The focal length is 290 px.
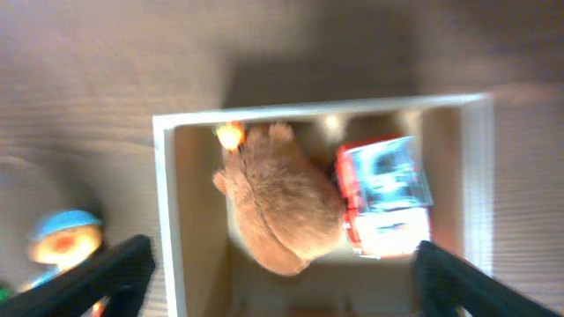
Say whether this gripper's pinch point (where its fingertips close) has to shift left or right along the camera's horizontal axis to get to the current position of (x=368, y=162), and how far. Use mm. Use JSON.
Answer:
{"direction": "right", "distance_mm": 58}

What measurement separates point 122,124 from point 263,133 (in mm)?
180

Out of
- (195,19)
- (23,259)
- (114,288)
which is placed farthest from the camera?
(23,259)

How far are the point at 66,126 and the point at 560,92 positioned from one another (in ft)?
1.58

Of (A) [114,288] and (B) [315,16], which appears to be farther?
(B) [315,16]

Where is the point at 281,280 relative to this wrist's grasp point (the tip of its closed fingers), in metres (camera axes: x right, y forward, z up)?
(0.002, 0.191, -0.089)

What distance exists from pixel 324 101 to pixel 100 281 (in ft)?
0.76

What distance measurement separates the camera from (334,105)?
267 mm

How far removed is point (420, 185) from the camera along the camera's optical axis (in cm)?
18.3

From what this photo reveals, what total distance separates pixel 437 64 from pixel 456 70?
1.6cm

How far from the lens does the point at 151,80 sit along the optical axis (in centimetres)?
29.9

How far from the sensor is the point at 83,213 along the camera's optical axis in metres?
0.31

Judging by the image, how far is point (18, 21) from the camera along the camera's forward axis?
326mm

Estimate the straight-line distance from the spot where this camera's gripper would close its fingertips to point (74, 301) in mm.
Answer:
56

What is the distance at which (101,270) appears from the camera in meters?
0.07

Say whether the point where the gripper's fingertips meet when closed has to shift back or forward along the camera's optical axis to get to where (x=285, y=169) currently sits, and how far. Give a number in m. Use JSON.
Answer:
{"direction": "forward", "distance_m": 0.110}

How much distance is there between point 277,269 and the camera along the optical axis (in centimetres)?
20.0

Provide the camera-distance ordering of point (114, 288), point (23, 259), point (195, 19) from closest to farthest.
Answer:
point (114, 288), point (195, 19), point (23, 259)

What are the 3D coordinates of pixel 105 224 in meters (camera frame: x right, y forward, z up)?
(-0.198, 0.323, -0.077)

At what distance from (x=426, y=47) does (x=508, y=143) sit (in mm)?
108

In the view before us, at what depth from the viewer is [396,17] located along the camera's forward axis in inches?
9.90

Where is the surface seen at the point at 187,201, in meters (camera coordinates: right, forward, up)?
(-0.069, 0.214, -0.033)

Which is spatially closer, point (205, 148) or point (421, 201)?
point (421, 201)

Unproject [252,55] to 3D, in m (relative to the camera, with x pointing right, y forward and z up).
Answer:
(-0.026, 0.278, 0.099)

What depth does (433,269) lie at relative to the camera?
8.2cm

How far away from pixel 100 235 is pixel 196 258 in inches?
6.28
